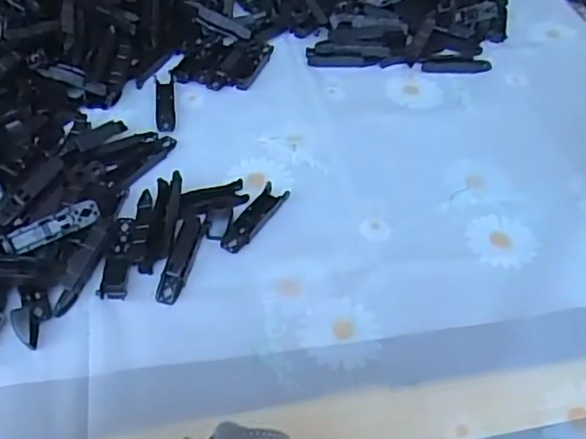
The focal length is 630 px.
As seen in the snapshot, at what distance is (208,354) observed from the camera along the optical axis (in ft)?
1.21

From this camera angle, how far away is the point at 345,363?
0.37 metres

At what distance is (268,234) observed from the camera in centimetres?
42.6

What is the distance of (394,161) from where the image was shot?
489 millimetres

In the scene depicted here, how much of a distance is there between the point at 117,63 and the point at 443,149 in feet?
0.89

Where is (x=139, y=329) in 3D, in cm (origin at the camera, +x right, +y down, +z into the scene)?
(-9.2, 6.6, 37.5)

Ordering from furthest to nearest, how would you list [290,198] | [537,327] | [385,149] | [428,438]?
[385,149], [290,198], [537,327], [428,438]

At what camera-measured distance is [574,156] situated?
1.666 ft

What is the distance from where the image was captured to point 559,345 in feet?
1.28

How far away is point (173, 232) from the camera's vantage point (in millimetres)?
410

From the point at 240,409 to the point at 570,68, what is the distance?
44.5 cm

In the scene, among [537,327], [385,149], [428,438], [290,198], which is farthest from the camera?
[385,149]

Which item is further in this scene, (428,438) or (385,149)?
(385,149)

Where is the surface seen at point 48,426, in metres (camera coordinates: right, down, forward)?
(-0.131, 0.111, 0.331)

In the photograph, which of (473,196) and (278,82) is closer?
(473,196)

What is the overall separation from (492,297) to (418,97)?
205 mm

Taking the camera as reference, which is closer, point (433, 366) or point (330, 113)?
point (433, 366)

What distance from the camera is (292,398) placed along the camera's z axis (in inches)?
13.99

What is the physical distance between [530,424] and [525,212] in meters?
0.16

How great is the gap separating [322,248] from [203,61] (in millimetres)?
220

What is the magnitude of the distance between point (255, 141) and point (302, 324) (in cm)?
16.6

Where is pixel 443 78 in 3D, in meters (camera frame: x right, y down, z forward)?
(0.133, -0.124, 0.566)

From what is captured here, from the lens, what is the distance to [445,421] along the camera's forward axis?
0.35 metres
